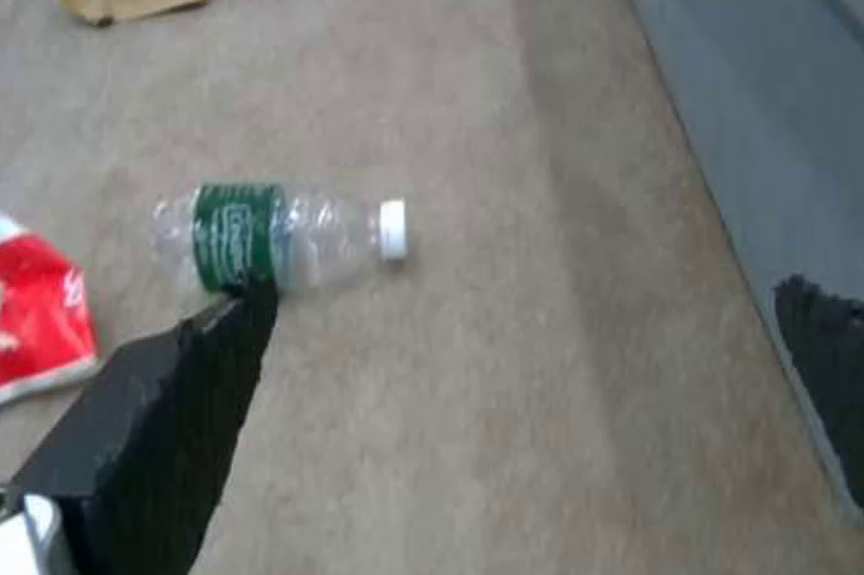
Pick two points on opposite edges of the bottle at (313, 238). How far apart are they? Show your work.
True span ≈ 17.4 cm
Endpoints: (155, 238), (406, 238)
Span in pixels = 406 - 155 = 251 px
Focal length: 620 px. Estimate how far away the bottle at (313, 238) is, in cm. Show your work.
Distance from the camera = focal length * true span / span in pixels = 620 * 17.4 / 251 = 43.0 cm
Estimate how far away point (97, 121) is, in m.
0.62
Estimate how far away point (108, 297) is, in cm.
48.1
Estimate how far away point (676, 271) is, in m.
0.45
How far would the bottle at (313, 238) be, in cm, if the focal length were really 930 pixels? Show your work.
Distance from the camera = focal length * true span / span in pixels = 930 * 17.4 / 251 = 64.5 cm
